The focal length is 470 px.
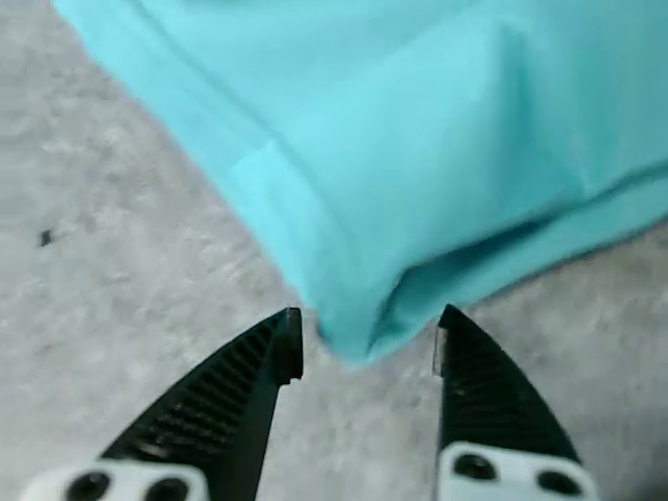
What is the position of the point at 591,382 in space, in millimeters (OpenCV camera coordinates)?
(76, 39, 134)

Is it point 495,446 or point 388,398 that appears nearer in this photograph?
point 495,446

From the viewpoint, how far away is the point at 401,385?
148 millimetres

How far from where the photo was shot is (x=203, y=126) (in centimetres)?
14.3

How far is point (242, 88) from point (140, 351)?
0.328 ft

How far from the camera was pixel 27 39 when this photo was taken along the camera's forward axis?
15.3 centimetres

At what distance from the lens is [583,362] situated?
5.24 inches

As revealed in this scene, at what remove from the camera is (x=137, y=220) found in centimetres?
15.9

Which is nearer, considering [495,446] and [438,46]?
[495,446]

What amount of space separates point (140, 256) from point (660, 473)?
0.172 m

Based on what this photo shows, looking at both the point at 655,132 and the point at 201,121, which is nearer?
the point at 655,132

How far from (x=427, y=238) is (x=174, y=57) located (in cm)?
9.1

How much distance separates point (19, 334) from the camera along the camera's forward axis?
185 millimetres

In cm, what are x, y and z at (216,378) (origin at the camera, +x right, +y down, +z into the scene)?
(-2.2, 2.8, 9.9)

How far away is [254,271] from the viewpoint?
152mm

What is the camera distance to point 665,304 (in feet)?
0.406

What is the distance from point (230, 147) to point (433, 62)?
0.062m

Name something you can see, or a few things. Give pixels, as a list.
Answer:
- turquoise shirt (418, 158)
